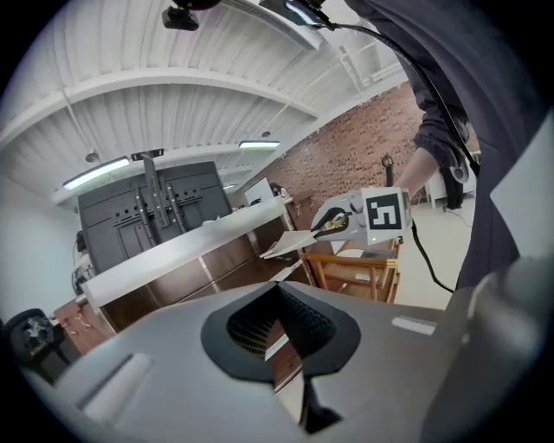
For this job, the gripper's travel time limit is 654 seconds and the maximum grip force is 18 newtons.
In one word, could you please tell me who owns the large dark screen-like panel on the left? Unknown
How far is pixel column 286, row 210 from where the picture was taken? Round it. ~0.6m
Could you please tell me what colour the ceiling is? The ceiling is white.
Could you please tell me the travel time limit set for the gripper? 654 seconds
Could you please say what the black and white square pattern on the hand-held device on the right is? A fiducial marker
What's the camera-distance offset of pixel column 277, row 203 beyond the spot at column 290, row 244? Round it. ~0.2m
